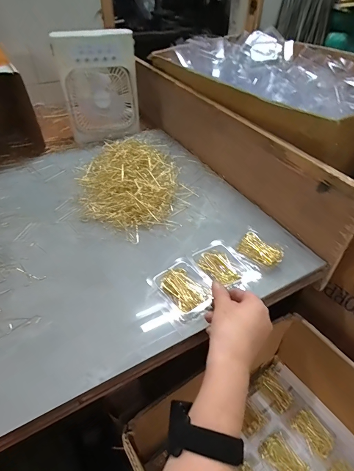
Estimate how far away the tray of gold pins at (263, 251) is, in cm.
48.6
